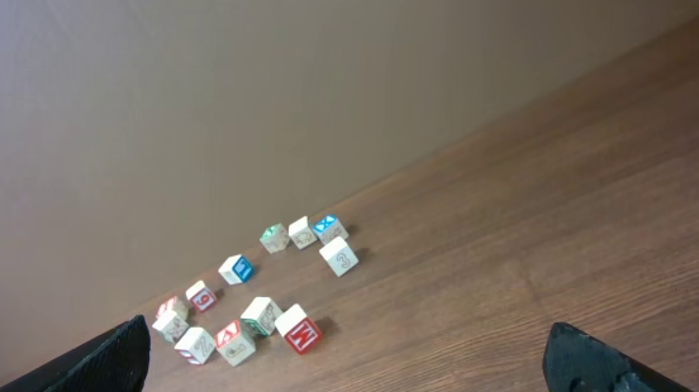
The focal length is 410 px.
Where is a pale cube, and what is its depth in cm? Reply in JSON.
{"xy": [338, 254], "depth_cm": 45.8}
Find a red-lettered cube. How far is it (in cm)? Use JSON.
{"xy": [302, 333], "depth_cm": 38.7}
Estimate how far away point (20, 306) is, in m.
0.743
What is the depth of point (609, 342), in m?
0.250
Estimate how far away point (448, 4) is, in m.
0.526
